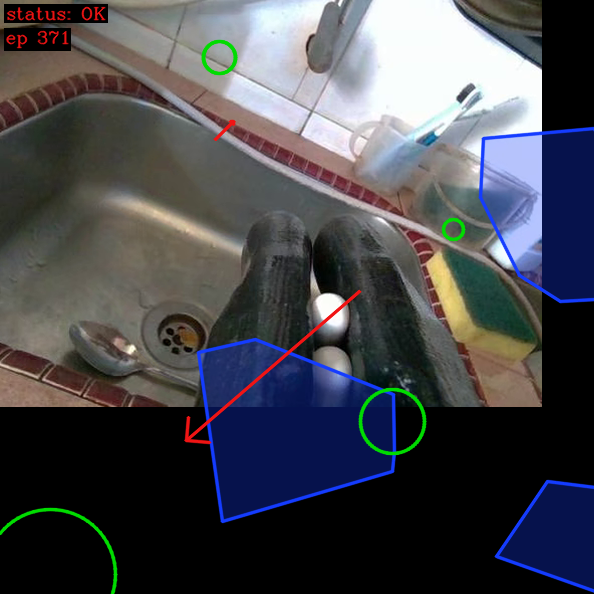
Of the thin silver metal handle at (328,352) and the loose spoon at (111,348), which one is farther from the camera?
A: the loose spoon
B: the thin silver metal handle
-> A
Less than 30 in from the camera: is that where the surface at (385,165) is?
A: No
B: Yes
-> B
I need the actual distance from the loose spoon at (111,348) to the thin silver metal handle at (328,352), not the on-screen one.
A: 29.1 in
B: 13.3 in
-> B
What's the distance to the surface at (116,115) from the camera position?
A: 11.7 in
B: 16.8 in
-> B
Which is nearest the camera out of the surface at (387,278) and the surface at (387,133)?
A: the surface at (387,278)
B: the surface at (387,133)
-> A
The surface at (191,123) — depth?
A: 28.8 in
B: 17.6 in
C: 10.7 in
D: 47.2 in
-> B
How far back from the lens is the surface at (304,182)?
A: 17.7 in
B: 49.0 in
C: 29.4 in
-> A
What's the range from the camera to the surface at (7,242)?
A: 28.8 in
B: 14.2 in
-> B
